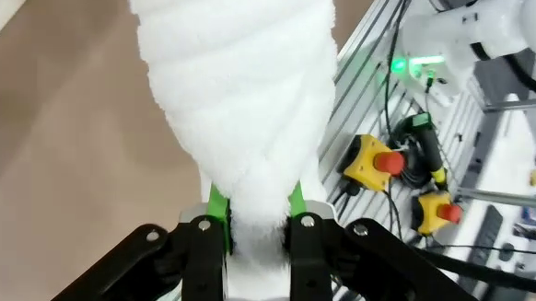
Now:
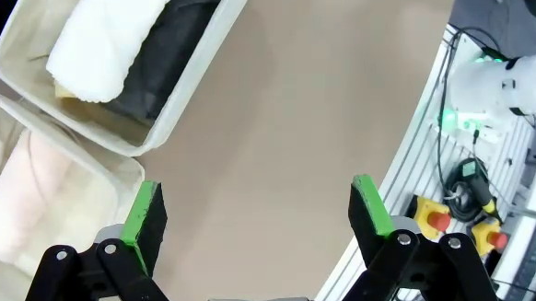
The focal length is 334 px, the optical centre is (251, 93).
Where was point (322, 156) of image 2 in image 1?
out of view
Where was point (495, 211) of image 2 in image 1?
[445, 183]
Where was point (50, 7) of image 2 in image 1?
out of view
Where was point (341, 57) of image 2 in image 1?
out of view
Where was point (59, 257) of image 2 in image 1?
on the gripper
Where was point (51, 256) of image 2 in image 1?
on the gripper
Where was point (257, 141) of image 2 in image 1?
out of view
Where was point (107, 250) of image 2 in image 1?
on the gripper
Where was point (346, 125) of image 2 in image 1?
out of view
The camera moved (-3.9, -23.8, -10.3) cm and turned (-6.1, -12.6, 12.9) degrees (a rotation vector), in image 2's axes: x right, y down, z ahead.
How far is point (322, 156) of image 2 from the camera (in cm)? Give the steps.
In image 1: out of view, so can't triangulate
Estimated depth: about 44.7 cm
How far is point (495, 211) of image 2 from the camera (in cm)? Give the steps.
In image 1: (445, 183)
Lens distortion: too large to triangulate
Estimated depth: about 57.0 cm
